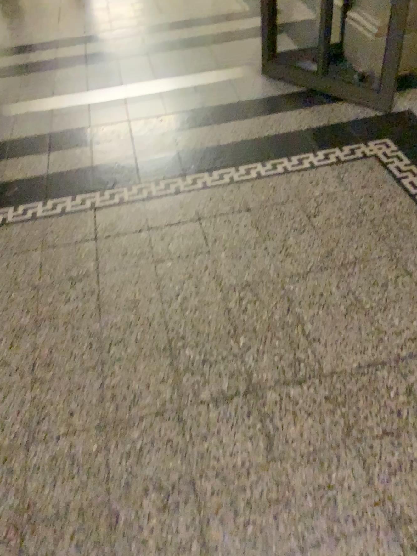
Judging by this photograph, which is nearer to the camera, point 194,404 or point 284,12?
point 194,404

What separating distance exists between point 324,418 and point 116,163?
1516mm

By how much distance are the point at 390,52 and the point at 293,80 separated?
1.73 ft

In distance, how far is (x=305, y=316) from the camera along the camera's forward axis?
1.54 metres

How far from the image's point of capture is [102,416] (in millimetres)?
1353

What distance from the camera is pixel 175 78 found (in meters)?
2.95

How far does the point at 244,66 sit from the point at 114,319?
204cm

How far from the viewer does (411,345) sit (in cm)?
142

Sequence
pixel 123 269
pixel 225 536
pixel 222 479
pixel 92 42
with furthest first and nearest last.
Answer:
pixel 92 42 > pixel 123 269 > pixel 222 479 > pixel 225 536

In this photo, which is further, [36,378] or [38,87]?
[38,87]

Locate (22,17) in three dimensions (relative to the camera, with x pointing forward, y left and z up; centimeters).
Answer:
(413, 155, 217)

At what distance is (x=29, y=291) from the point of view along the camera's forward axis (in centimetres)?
173

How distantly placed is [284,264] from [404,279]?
1.28 ft

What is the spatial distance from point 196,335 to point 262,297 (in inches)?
9.9

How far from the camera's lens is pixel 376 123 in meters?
2.35

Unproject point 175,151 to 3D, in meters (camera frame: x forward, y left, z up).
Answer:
(2.31, 0.15, 0.59)

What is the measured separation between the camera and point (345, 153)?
2185mm

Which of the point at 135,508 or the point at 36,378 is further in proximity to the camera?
the point at 36,378

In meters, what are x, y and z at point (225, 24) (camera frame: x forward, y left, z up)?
(3.54, -0.12, 1.82)

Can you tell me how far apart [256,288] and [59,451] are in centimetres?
75

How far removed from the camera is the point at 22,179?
7.44 feet

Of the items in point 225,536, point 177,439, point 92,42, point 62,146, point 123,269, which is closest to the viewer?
point 225,536

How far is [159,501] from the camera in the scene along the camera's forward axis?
3.86ft
